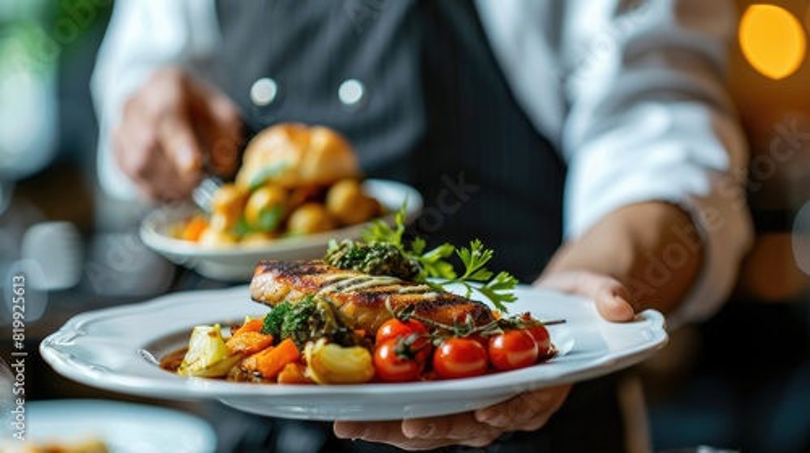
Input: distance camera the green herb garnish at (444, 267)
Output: Approximately 1012 millimeters.
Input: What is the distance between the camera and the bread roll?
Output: Roughly 1227 millimeters.
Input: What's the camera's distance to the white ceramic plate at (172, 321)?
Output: That's 969 millimeters.
